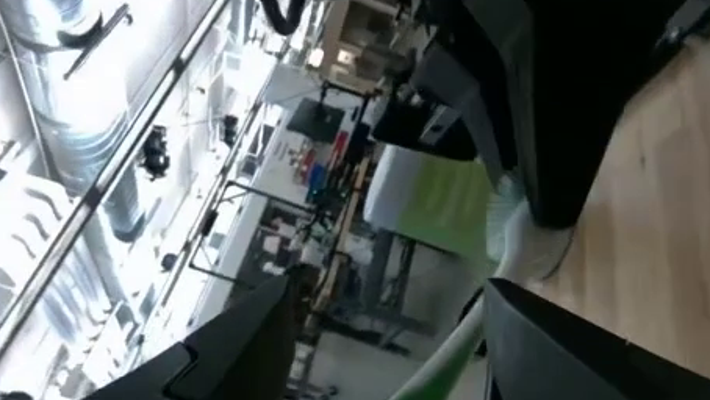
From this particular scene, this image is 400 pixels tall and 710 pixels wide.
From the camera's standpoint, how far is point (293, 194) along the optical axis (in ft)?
13.164

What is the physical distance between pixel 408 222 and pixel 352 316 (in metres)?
2.987

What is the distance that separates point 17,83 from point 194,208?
178.5 centimetres

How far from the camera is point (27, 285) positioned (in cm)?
241.8

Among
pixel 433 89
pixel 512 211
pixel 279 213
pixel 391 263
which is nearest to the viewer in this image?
pixel 512 211

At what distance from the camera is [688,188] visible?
39.6cm

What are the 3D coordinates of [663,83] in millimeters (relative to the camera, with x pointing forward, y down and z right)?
(470, -108, 286)

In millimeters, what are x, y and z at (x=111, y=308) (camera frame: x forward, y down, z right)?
(3865, 843, -1883)

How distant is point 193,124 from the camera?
425.5 cm

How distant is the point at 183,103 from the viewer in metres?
4.107

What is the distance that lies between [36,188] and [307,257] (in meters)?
1.555

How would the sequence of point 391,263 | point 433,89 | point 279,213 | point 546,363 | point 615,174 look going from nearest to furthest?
point 546,363 → point 433,89 → point 615,174 → point 391,263 → point 279,213

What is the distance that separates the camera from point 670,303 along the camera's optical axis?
377mm

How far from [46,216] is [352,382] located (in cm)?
217.5

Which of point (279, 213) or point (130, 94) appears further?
point (279, 213)

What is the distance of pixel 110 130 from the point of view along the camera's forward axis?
10.054ft

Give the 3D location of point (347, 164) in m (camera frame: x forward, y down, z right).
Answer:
(3.773, -0.258, -0.054)

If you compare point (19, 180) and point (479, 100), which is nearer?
point (479, 100)

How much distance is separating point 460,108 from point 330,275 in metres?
3.032

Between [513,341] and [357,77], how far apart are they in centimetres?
454.8

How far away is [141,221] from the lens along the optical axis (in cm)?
387.2

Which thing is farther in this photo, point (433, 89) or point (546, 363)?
point (433, 89)

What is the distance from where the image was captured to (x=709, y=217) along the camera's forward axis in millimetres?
368
